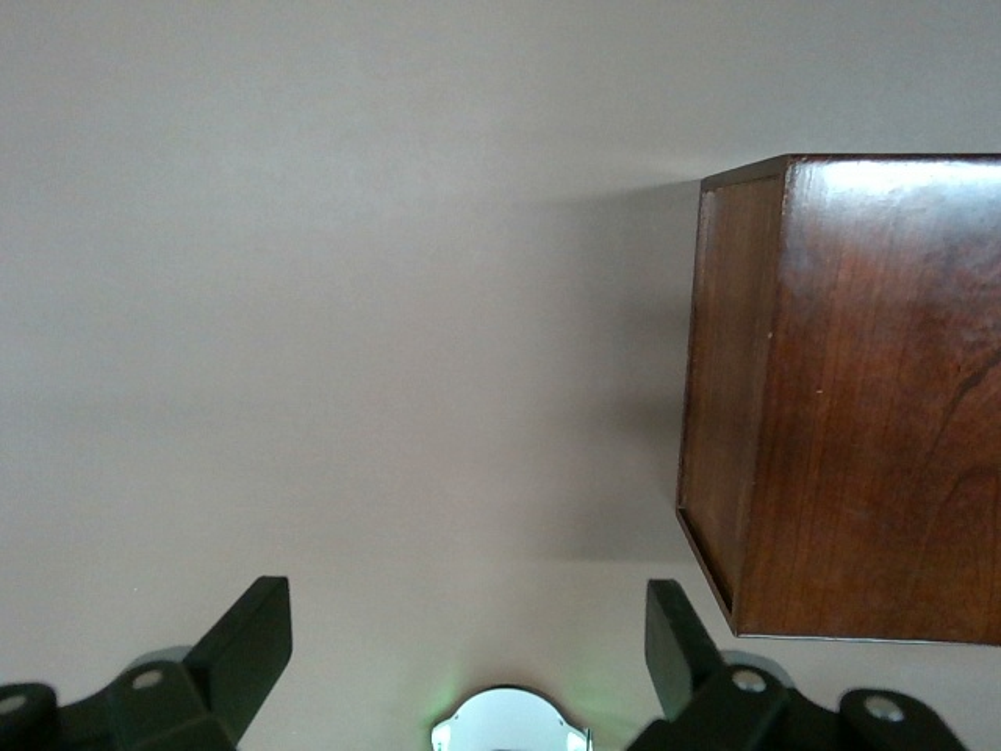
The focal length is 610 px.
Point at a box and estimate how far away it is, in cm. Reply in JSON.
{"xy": [854, 390], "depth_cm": 40.4}
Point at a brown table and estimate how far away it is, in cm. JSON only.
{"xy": [879, 407], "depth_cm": 40.6}
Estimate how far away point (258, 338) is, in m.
0.636
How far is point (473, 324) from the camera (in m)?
0.620
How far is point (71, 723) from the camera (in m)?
0.101
